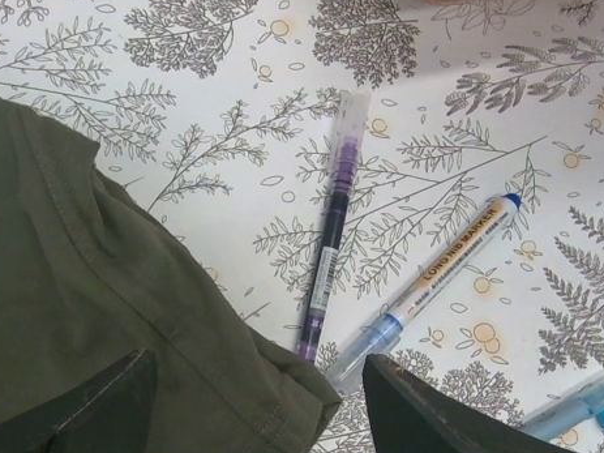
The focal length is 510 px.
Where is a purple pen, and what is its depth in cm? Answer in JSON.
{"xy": [354, 109], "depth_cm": 25.6}
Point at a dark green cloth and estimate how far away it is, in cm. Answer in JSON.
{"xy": [15, 272], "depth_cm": 20.6}
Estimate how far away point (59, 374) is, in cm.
20.1
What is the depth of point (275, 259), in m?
0.248
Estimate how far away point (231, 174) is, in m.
0.251
